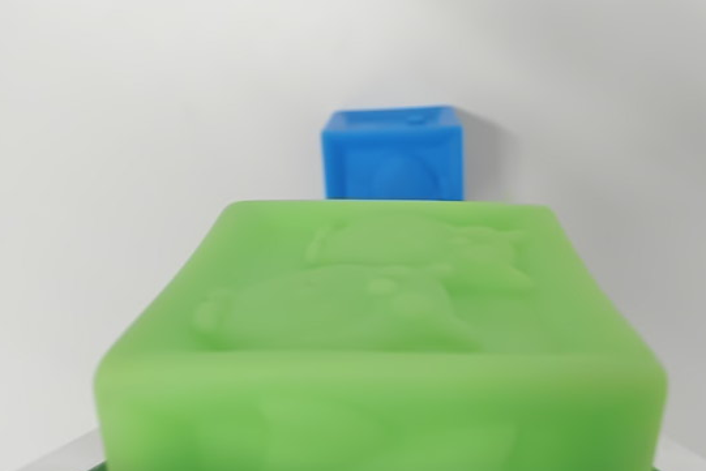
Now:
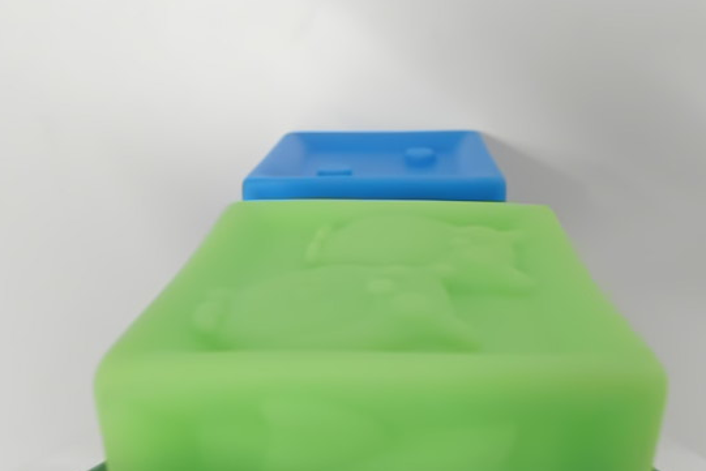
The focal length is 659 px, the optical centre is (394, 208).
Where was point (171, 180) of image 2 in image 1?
[265, 143]
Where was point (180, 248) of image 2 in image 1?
[270, 186]
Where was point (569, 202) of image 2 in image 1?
[509, 147]
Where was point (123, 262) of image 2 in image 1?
[235, 196]
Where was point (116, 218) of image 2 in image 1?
[231, 168]
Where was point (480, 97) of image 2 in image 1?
[451, 84]
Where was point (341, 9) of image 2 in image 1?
[365, 35]
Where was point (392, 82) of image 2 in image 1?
[397, 78]
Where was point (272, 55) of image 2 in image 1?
[325, 64]
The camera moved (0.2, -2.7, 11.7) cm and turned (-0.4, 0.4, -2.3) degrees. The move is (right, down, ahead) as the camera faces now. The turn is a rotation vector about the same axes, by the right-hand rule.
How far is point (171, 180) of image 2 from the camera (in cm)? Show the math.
Match in image 1: (265, 143)
Lens distortion: small
Corrected for the turn = (265, 143) rotated by (0.4, -0.4, 2.3) degrees = (263, 133)
Shift in x = 263 - 171 = 92 px
Pixels from centre = 263 - 394 = -131 px
Depth = (focal length · move right - pixels from centre · move ahead) / shift = (659 · 0.2 - (-131) · 11.7) / 92 = (131.8 - (-1532.7)) / 92 = 1664.5 / 92 = 18.1 cm
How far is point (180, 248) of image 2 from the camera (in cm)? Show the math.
Match in image 1: (270, 186)
Lens distortion: small
Corrected for the turn = (270, 186) rotated by (0.4, -0.4, 2.3) degrees = (266, 176)
Shift in x = 266 - 180 = 86 px
Pixels from centre = 266 - 394 = -128 px
Depth = (focal length · move right - pixels from centre · move ahead) / shift = (659 · 0.2 - (-128) · 11.7) / 86 = (131.8 - (-1497.6)) / 86 = 1629.4 / 86 = 18.9 cm
